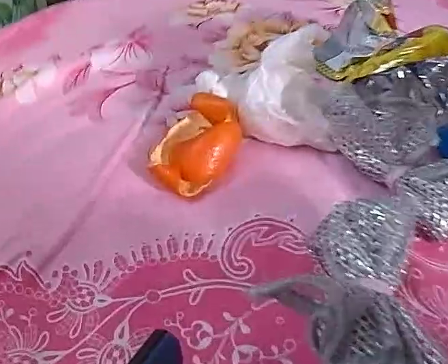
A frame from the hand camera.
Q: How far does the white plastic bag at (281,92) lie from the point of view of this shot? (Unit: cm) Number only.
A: 23
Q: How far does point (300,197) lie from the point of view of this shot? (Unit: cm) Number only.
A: 22
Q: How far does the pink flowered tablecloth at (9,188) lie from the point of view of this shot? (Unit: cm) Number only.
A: 25
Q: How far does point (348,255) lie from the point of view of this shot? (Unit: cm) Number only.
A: 15
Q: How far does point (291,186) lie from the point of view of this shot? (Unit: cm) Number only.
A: 23
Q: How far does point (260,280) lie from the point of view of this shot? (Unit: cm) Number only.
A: 18
